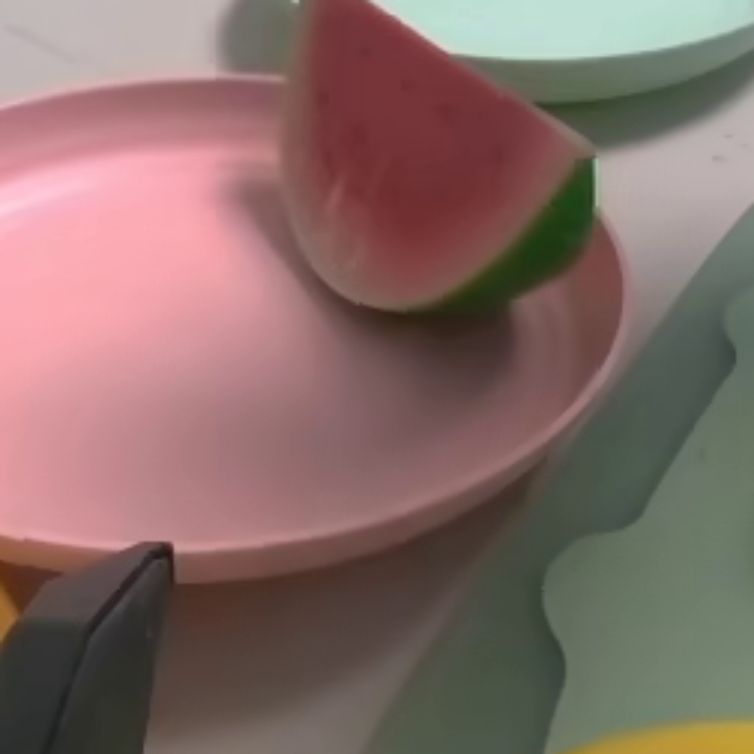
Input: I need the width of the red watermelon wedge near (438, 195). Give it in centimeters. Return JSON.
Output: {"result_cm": 6.0}
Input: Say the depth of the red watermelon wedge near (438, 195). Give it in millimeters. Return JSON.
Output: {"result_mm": 271}
